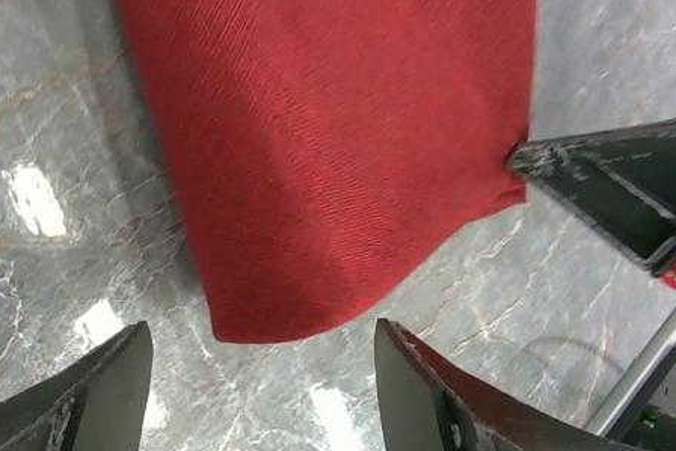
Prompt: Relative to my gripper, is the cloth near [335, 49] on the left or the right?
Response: right

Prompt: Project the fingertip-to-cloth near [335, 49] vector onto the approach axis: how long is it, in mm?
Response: 111

